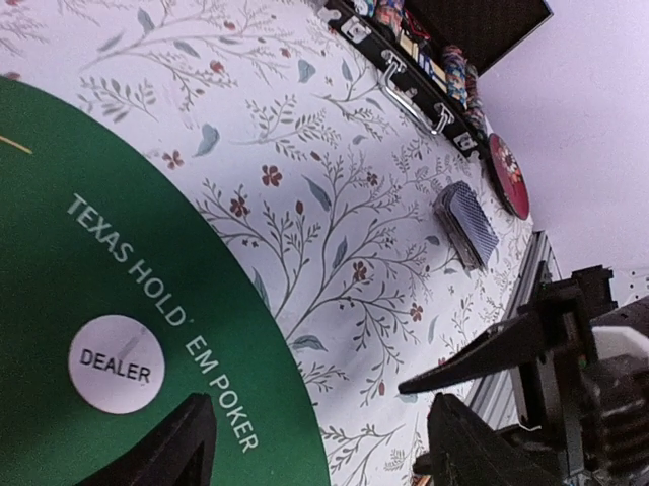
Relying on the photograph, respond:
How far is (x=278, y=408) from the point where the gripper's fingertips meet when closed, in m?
0.105

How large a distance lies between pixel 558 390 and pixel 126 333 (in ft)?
0.678

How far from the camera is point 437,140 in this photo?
0.409 m

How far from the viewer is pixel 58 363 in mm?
119

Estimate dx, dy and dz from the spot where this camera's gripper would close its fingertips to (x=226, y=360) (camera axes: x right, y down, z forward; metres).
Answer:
(-0.051, 0.014, 0.080)

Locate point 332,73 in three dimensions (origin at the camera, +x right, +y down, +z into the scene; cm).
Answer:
(1.0, -15.9, 30.7)

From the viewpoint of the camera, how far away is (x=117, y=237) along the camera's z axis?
0.154 m

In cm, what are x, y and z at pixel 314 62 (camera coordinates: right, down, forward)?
(-0.6, -16.6, 29.7)

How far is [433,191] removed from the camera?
0.363 metres

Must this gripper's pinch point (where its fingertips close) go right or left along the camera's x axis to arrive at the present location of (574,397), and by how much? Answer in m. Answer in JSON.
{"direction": "right", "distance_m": 0.119}

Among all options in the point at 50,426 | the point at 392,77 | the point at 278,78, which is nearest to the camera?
the point at 50,426

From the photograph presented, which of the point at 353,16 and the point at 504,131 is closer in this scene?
the point at 353,16

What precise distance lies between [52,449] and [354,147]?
30.0 cm

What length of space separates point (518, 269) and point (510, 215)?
0.309 ft

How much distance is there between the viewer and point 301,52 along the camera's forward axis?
0.289 meters

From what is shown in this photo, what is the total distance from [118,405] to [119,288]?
0.188 ft

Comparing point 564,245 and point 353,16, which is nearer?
point 353,16

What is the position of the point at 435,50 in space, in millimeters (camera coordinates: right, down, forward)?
(179, -296, 469)

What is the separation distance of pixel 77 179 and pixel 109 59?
88mm

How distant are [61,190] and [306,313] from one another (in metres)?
0.162

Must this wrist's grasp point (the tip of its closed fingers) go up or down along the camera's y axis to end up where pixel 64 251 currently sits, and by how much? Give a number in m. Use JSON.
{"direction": "up", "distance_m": 0.045}

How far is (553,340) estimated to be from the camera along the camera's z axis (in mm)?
145

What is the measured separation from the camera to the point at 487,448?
60 mm

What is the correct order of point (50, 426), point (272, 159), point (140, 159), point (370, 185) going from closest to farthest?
point (50, 426), point (140, 159), point (272, 159), point (370, 185)

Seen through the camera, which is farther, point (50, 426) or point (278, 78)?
point (278, 78)

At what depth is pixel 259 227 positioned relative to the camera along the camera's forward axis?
0.213 m

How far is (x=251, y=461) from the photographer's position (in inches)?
6.43
